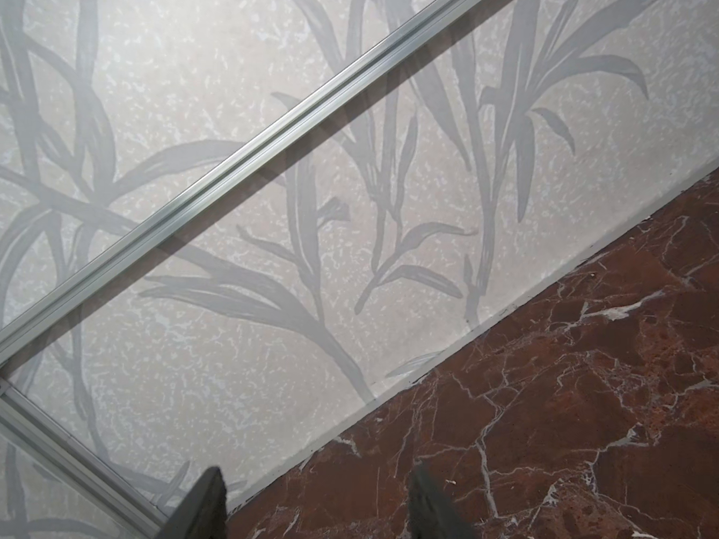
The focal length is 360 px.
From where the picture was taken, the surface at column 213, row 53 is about 41 centimeters away.
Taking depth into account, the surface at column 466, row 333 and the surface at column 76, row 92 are 62 centimeters apart.
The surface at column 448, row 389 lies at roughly 52 centimeters from the camera.
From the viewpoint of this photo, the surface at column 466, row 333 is 61 centimeters away.
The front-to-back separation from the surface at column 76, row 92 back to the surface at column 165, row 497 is 17 centimeters.
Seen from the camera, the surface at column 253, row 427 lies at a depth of 56 centimeters.
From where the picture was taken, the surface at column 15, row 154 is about 37 centimeters away.
